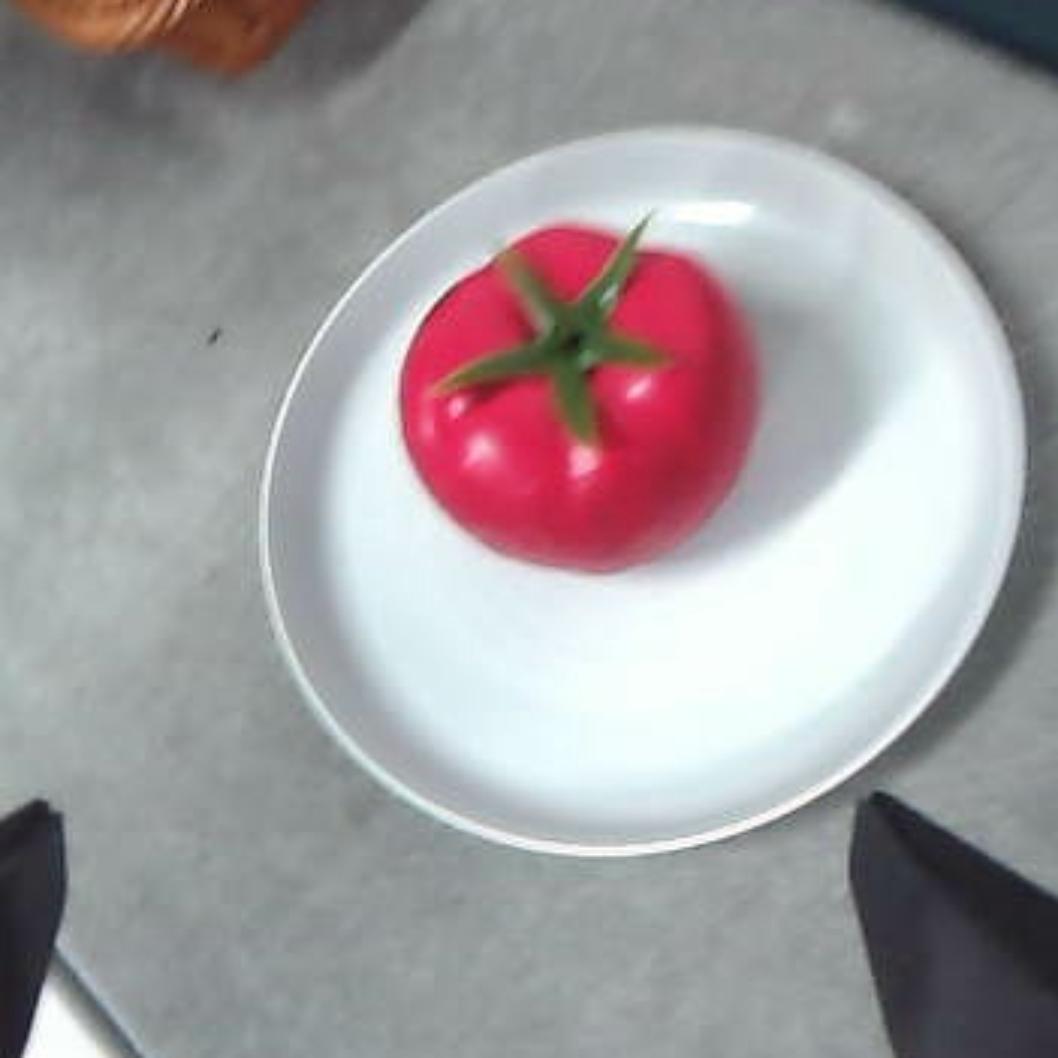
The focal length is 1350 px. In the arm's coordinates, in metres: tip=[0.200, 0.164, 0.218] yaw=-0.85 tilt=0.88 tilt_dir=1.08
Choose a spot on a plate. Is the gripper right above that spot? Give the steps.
Plate: at (670, 700)
Spot straight below the gripper: (813, 1018)
Error right in the picture ~ -0.024 m
Error up in the picture ~ 0.069 m
Picture right, in the arm's axes = (cos(yaw), sin(yaw)) = (cos(-0.85), sin(-0.85)) = (0.660, -0.751)
Picture up, in the arm's axes = (-sin(yaw), cos(yaw)) = (0.751, 0.660)
Move = error right * picture right + error up * picture up = -0.024 * (0.660, -0.751) + 0.069 * (0.751, 0.660) = (0.036, 0.064) m
New position = tip + move = (0.200, 0.164) + (0.036, 0.064) = (0.236, 0.228) m
Distance to move = sqrt(0.036**2 + 0.064**2) = 0.073 m
Lined up (within 0.02 m)? 0.073 >= 0.02, so no
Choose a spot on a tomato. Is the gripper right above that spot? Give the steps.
Tomato: at (577, 381)
Spot straight below the gripper: (813, 1018)
Error right in the picture ~ -0.024 m
Error up in the picture ~ 0.120 m
Picture right, in the arm's axes = (cos(yaw), sin(yaw)) = (cos(-0.85), sin(-0.85)) = (0.660, -0.751)
Picture up, in the arm's axes = (-sin(yaw), cos(yaw)) = (0.751, 0.660)
Move = error right * picture right + error up * picture up = -0.024 * (0.660, -0.751) + 0.120 * (0.751, 0.660) = (0.074, 0.097) m
New position = tip + move = (0.200, 0.164) + (0.074, 0.097) = (0.274, 0.261) m
Distance to move = sqrt(0.074**2 + 0.097**2) = 0.122 m
Lined up (within 0.02 m)? 0.122 >= 0.02, so no
